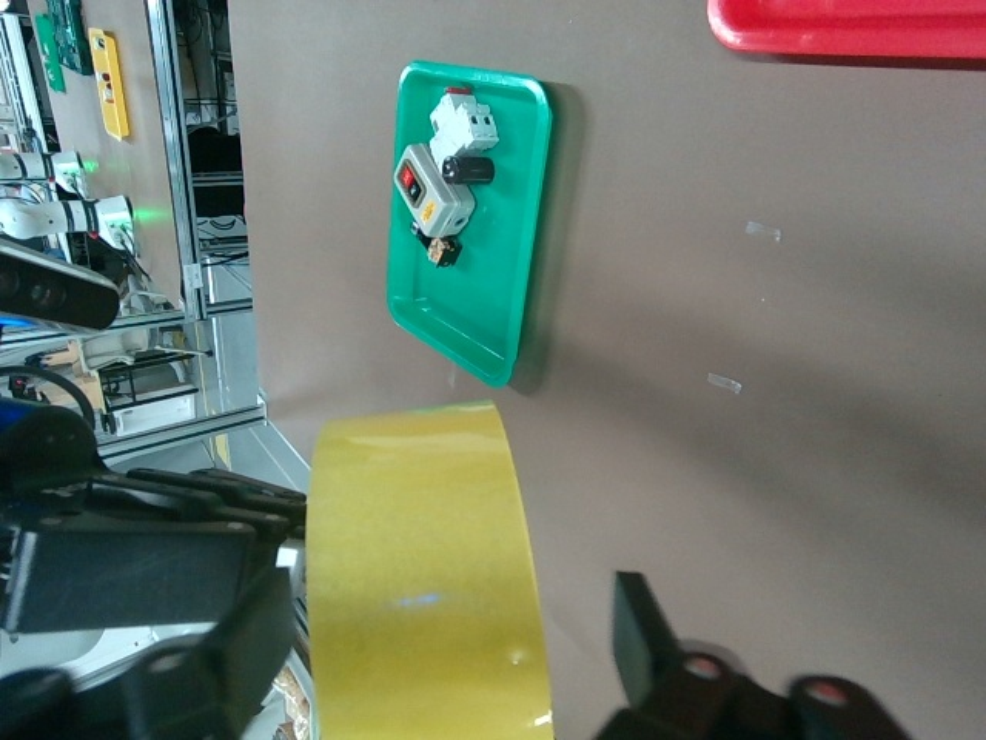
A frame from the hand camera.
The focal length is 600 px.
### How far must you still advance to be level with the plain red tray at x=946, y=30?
20 cm.

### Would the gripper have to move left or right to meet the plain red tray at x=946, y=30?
Right.

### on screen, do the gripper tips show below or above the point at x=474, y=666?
Above.

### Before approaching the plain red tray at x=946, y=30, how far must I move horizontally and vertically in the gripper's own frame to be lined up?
27 cm right; 23 cm up.

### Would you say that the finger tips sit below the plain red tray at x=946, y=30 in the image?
Yes.

